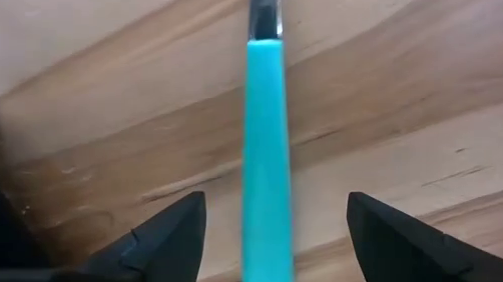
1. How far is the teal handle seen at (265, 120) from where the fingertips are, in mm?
31
